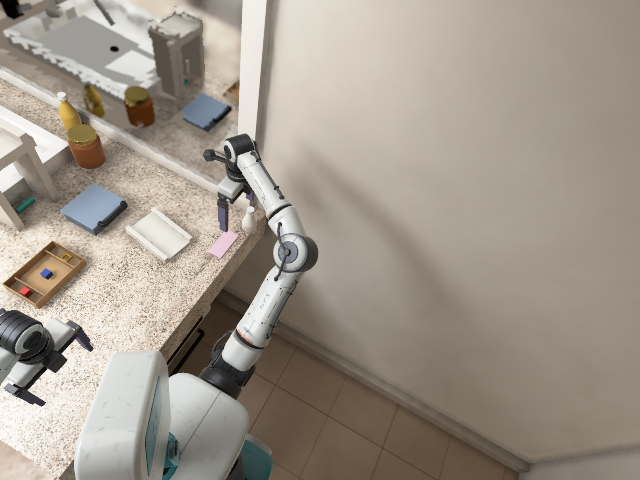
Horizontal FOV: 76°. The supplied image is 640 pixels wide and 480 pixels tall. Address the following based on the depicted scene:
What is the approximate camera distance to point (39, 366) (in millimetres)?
792

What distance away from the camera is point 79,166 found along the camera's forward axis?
1477mm

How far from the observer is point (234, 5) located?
0.940 m

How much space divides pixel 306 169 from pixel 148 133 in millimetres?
628

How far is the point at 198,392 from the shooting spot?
33.56 inches

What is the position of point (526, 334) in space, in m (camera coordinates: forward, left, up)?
(1.329, -0.665, -0.304)

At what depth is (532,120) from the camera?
83.6 cm

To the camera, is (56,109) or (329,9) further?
(56,109)

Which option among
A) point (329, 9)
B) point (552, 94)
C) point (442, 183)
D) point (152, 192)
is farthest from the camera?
point (152, 192)

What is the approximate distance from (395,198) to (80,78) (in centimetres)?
114.5

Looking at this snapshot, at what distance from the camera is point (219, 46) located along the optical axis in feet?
3.422

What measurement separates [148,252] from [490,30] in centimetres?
113.5

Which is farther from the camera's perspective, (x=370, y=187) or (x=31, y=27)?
(x=31, y=27)

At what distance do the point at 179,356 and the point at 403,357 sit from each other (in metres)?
1.095

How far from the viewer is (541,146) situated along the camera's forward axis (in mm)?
866

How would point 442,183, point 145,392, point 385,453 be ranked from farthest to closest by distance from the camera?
point 385,453 > point 442,183 > point 145,392

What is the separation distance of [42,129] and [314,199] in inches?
39.41

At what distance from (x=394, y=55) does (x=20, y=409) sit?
124.0cm

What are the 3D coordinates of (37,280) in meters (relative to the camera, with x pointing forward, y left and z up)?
(1.226, 0.839, -0.120)

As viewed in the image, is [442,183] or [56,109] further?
[56,109]

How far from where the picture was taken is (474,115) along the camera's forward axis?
0.884 m

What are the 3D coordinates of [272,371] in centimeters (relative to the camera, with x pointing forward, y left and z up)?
(210.5, 24.2, -67.0)

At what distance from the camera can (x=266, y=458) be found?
3.904 ft
